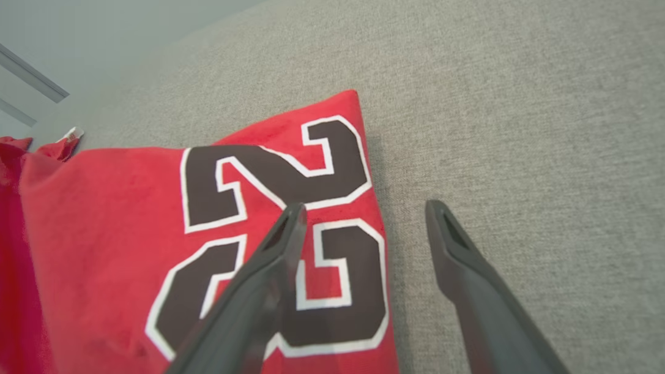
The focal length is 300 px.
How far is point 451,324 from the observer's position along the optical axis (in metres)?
0.112

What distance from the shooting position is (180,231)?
129 millimetres

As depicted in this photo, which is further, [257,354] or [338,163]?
[338,163]

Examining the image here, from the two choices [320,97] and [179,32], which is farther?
[179,32]

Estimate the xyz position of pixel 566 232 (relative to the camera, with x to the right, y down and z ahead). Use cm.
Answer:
(9.0, 1.8, 10.8)

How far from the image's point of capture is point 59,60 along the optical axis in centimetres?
85.5

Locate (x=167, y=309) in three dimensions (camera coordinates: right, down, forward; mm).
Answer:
(-57, 42, 107)

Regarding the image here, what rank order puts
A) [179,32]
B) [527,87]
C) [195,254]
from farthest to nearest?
[179,32], [527,87], [195,254]

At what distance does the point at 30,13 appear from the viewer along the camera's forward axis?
0.736 metres

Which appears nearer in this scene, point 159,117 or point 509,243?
point 509,243

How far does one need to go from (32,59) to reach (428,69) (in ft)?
3.822

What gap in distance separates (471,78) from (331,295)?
135 millimetres

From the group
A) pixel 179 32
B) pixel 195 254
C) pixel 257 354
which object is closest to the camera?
pixel 257 354

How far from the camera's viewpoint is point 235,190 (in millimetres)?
125

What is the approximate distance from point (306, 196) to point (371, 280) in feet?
0.128

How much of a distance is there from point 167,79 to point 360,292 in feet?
1.079

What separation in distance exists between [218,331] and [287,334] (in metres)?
0.036

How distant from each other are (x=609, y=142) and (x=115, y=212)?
215mm

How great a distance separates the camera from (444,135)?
0.148 metres

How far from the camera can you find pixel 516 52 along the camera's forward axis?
155mm

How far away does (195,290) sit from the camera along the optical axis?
111 millimetres

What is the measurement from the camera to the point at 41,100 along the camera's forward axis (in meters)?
0.940

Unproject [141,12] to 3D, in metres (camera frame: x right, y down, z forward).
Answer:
(-0.443, -0.406, 0.713)
